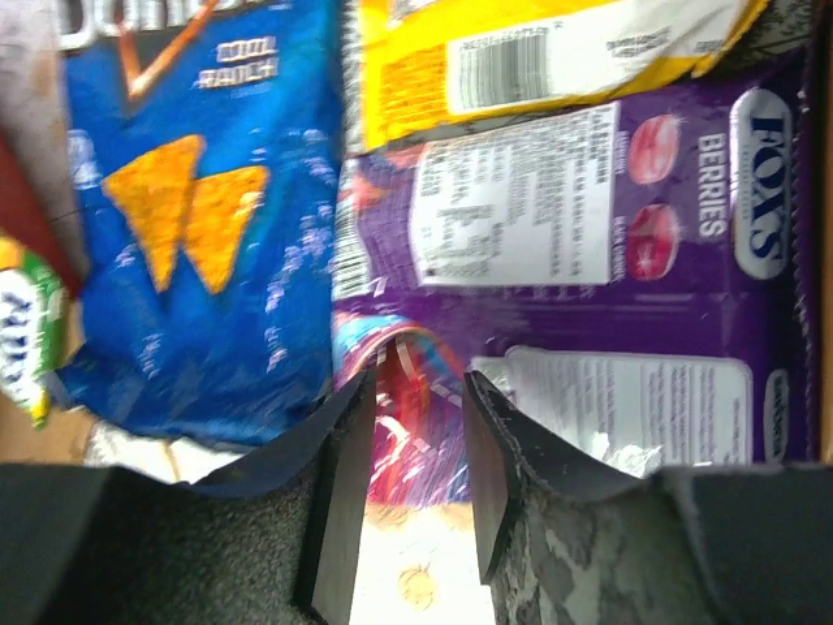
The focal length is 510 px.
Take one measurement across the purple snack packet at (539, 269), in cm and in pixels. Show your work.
True size ~ 13.5 cm
Opposite edges: (334, 275), (791, 262)
Size in the image = sqrt((791 - 334)**2 + (275 - 262)**2) = 457 px
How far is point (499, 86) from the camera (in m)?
0.146
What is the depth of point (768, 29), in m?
0.119
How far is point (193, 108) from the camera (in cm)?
21.4
